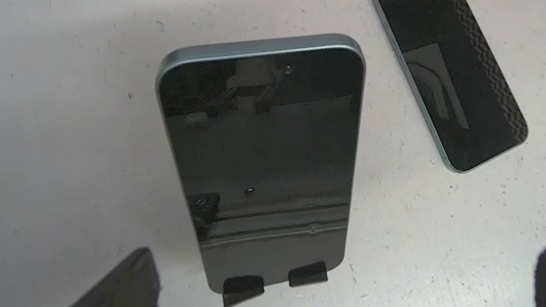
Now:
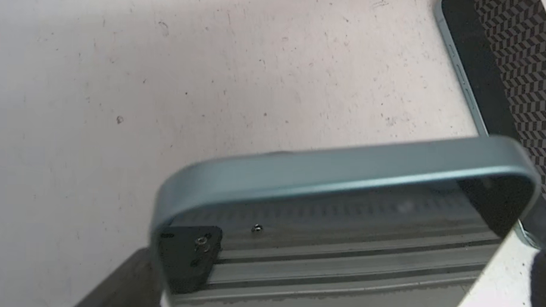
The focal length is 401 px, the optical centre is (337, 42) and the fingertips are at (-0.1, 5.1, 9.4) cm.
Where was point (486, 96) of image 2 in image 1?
[415, 61]
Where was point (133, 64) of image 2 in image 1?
[138, 54]
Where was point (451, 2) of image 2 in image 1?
out of view
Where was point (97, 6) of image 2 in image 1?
[108, 13]
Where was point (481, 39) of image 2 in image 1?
[410, 17]
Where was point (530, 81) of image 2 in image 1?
[450, 46]
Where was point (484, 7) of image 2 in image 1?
out of view
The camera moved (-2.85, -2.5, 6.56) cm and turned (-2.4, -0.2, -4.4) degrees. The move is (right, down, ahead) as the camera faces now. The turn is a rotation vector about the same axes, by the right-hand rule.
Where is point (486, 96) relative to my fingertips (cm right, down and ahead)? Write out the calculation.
Same point in image 1: (415, 61)
Lens distortion: small
Corrected for the turn = (415, 61) rotated by (2.4, 0.2, 4.4) degrees = (415, 50)
Parallax in x = 415 - 486 = -71 px
Pixels from centre = 415 - 337 = 78 px
Depth = (focal length * move right - pixels from centre * move ahead) / parallax = (401 * (-2.85) - 78 * 6.56) / (-71) = (-1142.85 - 511.68) / (-71) = -1654.53 / (-71) = 23.3 cm
Right of the camera ≈ 8.5 cm
Down from the camera ≈ 2.9 cm
Offset = (right, down, depth) - fingertips = (8.5, 2.9, 23.3) - (-0.1, 5.1, 9.4) = (8.6, -2.2, 13.9) cm
Would the fingertips close on that exact spot? no
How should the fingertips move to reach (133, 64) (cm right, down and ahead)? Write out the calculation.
Same point in image 1: (138, 54)
Lens distortion: small
Corrected for the turn = (138, 54) rotated by (2.4, 0.2, 4.4) degrees = (140, 22)
Parallax in y = 22 - 64 = -42 px
Pixels from centre = 22 - 42 = -20 px
Depth = (focal length * move down - pixels from centre * move ahead) / parallax = (401 * (-2.5) - (-20) * 6.56) / (-42) = (-1002.5 - (-131.2)) / (-42) = -871.3 / (-42) = 20.7 cm
Right of the camera ≈ -10.7 cm
Down from the camera ≈ 1.1 cm
Offset = (right, down, depth) - fingertips = (-10.7, 1.1, 20.7) - (-0.1, 5.1, 9.4) = (-10.6, -4.0, 11.3) cm
Would the fingertips close on that exact spot? no
